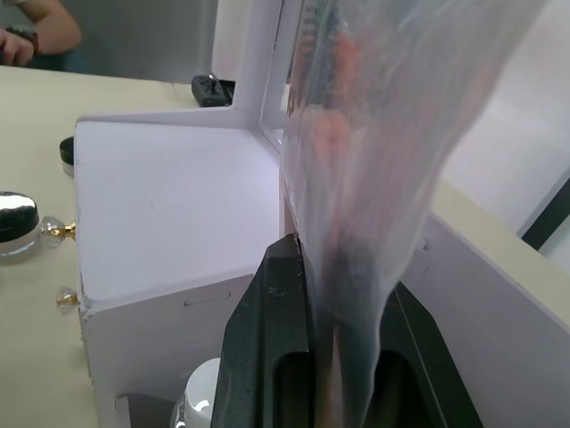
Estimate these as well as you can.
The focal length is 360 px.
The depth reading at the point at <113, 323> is 12.6 centimetres.
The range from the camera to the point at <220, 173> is 20.7 centimetres.
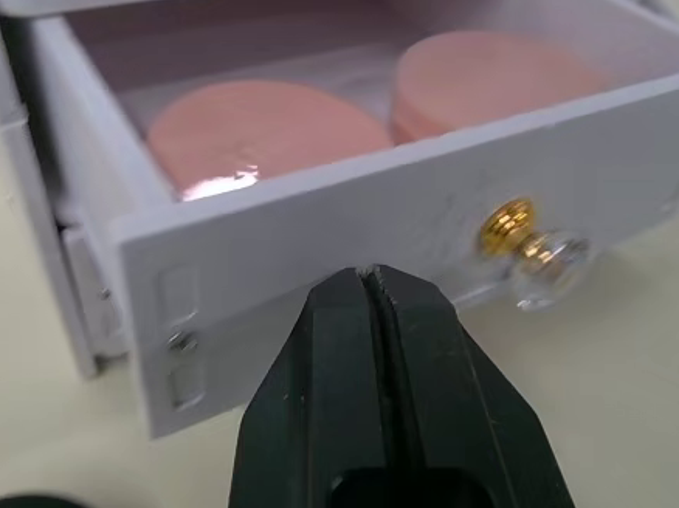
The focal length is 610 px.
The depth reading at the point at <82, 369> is 18.1 centimetres.
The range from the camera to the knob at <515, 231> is 11.6 centimetres.
